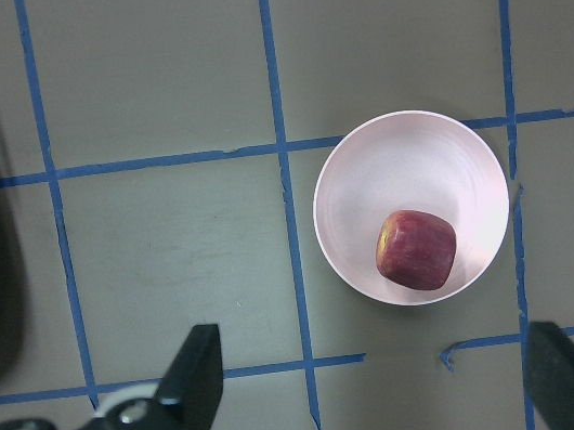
Query: Relative to the apple, is steering to the right a move toward or away from it?
1. away from
2. toward
Result: 2. toward
Query: Suppose someone nudged the apple farther from the gripper. In the camera's view, would it shift right or left?
1. right
2. left
Result: 1. right
